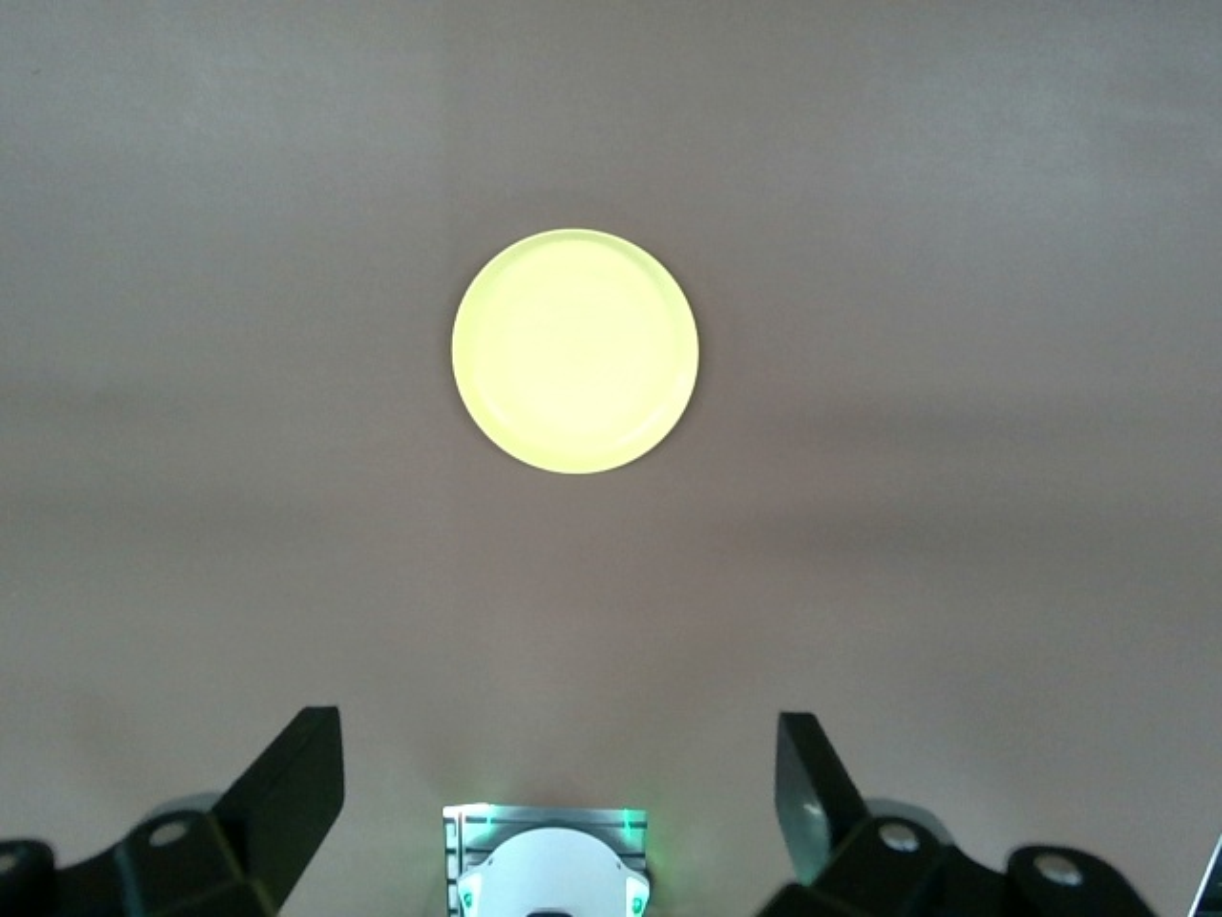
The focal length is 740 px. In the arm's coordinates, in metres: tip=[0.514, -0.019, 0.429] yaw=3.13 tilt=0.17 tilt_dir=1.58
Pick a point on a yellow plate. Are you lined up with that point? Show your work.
Yellow plate: pixel (575, 352)
Going straight down, the gripper lands at: (593, 382)
Error right in the image ≈ -0.014 m
Error up in the image ≈ 0.024 m
Image right, in the arm's axes = (cos(yaw), sin(yaw)) = (cos(3.13), sin(3.13)) = (-1.000, 0.012)
Image up, in the arm's axes = (-sin(yaw), cos(yaw)) = (-0.012, -1.000)
Move = error right × image right + error up × image up = -0.014 × (-1.000, 0.012) + 0.024 × (-0.012, -1.000) = (0.014, -0.024) m
New position = tip + move = (0.514, -0.019) + (0.014, -0.024) = (0.528, -0.043) m
Distance to move = √(0.014² + (-0.024)²) = 0.028 m
Lined up (within 0.02 m)? 0.028 ≥ 0.02, so no
